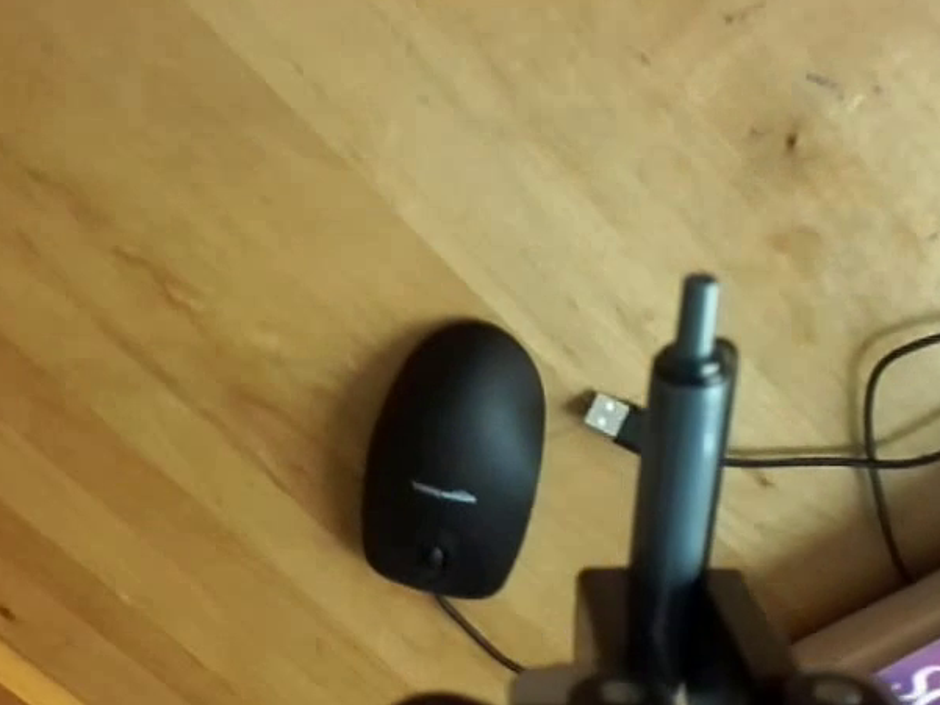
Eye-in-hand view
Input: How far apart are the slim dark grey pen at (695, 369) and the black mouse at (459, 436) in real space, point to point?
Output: About 0.231 m
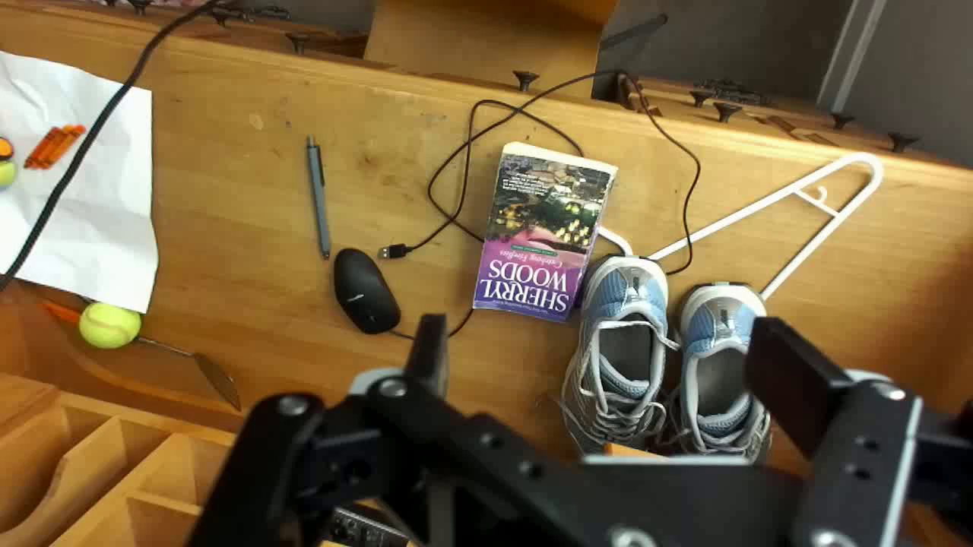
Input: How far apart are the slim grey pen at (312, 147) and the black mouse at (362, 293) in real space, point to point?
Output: About 0.166 m
